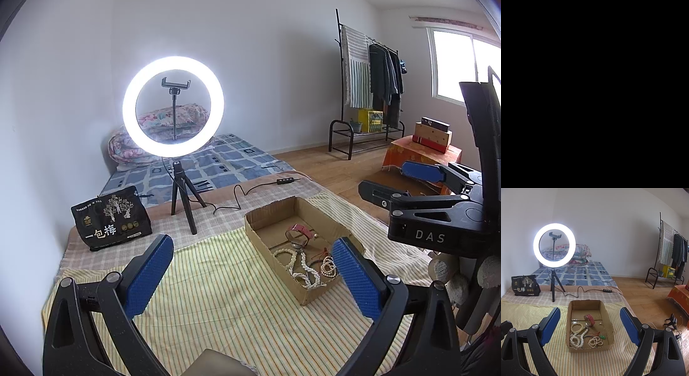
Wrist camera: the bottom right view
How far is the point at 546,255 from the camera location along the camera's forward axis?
1086 mm

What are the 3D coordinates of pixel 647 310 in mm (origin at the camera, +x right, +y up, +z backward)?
(679, -359, -965)

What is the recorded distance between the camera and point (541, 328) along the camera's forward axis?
0.06m

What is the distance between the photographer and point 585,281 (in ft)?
2.83

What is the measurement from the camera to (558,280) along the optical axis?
548 mm

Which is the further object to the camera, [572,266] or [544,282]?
[572,266]

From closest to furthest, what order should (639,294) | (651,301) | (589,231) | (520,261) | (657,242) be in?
(520,261), (651,301), (639,294), (589,231), (657,242)

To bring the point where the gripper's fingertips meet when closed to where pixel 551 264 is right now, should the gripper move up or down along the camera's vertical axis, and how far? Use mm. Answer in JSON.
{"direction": "up", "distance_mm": 142}

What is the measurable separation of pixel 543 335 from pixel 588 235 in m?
1.74

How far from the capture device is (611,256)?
5.718ft

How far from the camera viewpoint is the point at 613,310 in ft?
1.57

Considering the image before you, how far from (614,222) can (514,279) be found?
1814 mm

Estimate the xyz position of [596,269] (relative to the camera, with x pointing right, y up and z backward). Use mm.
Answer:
(26, 179, -1258)

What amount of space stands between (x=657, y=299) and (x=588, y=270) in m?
1.20

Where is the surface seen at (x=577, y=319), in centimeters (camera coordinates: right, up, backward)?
(-8.4, -17.9, -39.7)

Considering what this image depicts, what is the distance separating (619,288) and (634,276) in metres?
0.79

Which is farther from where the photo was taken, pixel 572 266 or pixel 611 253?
pixel 611 253

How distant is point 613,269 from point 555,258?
1.18 m

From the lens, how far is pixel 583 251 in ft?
3.74

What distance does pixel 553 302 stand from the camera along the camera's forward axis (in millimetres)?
501

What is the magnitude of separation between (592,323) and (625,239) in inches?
69.36

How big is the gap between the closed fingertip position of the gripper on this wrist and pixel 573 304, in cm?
34.6

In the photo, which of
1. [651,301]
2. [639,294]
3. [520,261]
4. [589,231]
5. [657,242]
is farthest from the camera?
[657,242]

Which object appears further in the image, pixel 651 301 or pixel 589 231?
pixel 589 231

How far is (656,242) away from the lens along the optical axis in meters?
1.64

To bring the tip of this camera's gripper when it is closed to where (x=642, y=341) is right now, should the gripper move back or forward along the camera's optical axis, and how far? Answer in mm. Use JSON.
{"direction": "back", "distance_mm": 76}

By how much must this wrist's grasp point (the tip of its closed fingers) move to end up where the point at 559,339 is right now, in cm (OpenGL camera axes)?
(-13.5, -19.3, -15.9)
